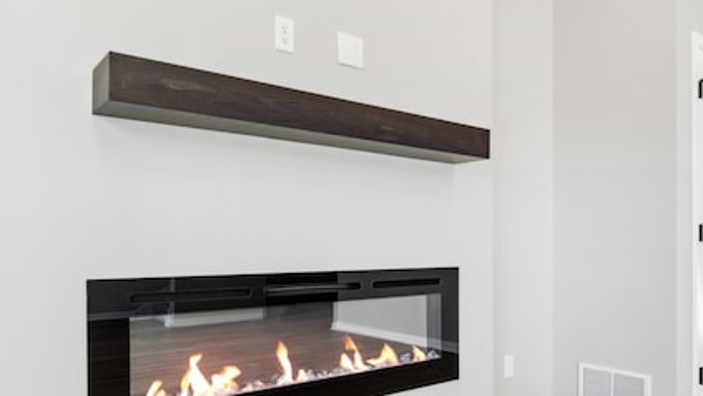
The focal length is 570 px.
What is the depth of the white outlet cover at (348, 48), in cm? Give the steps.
Endpoints: (351, 33), (351, 67)
Actual size ≈ 12.7 cm
Apparent size = 67 − 33 = 34 px
Distance from the camera = focal length × actual size / apparent size = 570 × 12.7 / 34 = 212.9 cm
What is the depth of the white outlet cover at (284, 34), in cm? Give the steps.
Endpoints: (284, 16), (284, 52)
Actual size ≈ 12.6 cm
Apparent size = 52 − 16 = 36 px
Distance from the camera = focal length × actual size / apparent size = 570 × 12.6 / 36 = 199.5 cm
